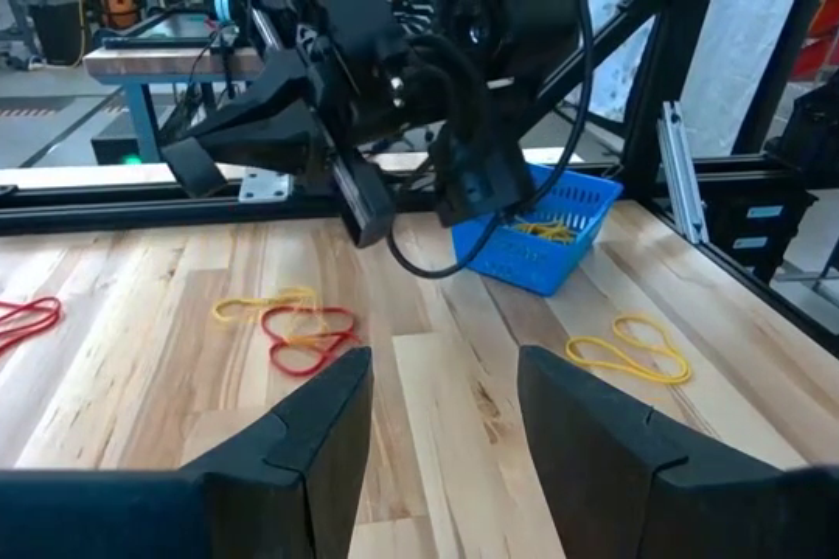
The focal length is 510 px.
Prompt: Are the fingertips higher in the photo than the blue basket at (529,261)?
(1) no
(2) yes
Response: (1)

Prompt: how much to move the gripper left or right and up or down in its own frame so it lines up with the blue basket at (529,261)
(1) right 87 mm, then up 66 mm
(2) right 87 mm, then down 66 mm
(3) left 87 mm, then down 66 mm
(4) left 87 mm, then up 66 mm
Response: (2)

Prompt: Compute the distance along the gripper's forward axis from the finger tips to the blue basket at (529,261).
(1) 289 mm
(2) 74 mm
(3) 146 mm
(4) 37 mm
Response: (1)

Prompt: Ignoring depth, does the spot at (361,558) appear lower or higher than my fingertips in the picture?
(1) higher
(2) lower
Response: (2)

